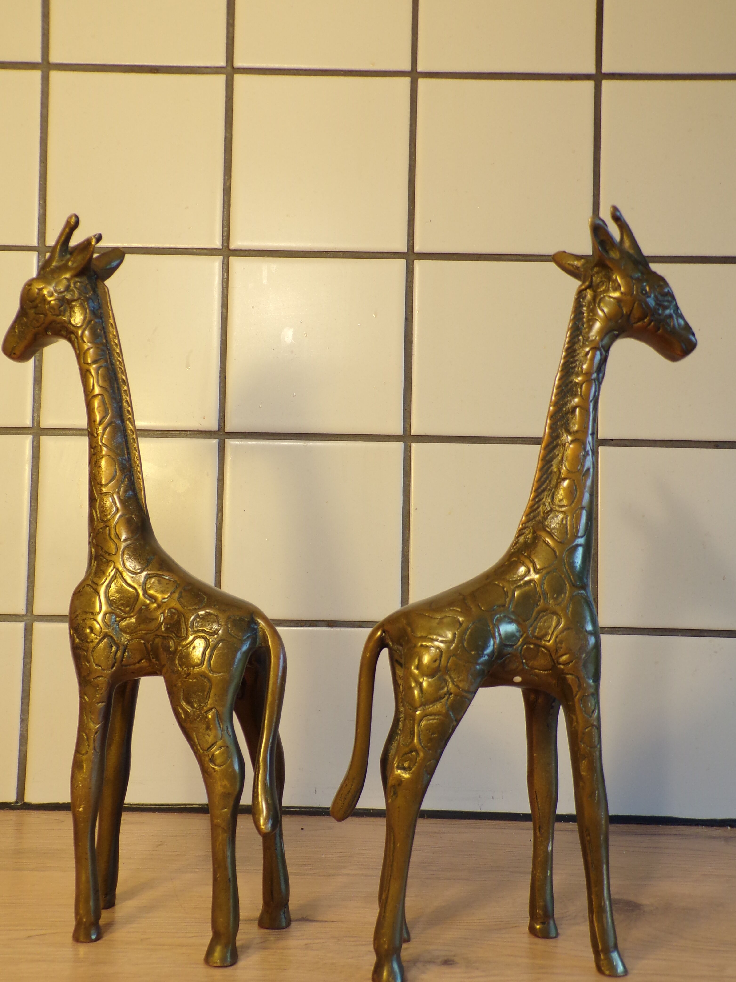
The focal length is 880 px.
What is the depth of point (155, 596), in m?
0.318
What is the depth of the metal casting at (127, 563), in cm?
34.2
